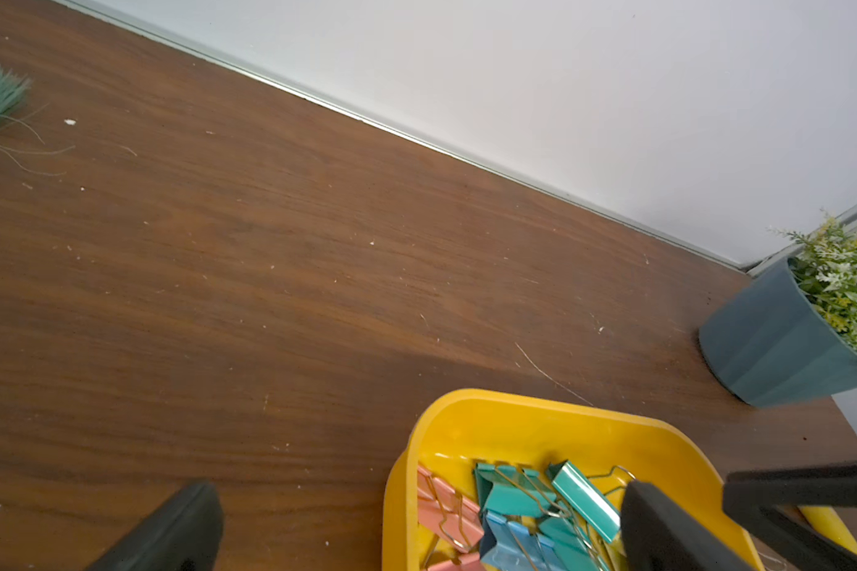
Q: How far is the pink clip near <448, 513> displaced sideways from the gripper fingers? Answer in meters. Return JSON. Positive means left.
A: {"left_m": -0.020}
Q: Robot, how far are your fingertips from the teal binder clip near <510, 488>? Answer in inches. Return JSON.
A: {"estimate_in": 8.4}
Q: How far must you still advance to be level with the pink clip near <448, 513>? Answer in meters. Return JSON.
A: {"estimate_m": 0.097}
